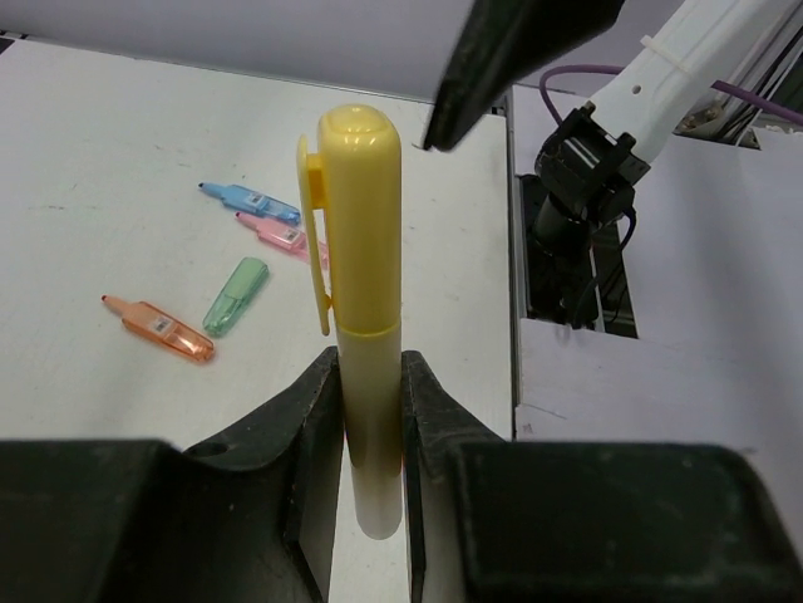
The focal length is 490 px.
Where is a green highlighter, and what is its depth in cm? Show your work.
Position in the image: (249, 277)
Opposite edges: (209, 333), (260, 260)
Size in pixels = sqrt((260 - 209)^2 + (333 - 260)^2) = 89 px
Real size ≈ 8.4 cm
Distance from the camera = focal length * real size / size in pixels = 490 * 8.4 / 89 = 46.2 cm
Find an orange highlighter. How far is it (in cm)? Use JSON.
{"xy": [146, 320], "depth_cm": 42.2}
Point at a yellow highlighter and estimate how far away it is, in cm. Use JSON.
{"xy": [349, 181], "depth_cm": 8.5}
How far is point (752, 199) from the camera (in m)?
0.627
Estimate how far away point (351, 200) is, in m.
0.087
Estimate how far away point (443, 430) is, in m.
0.085
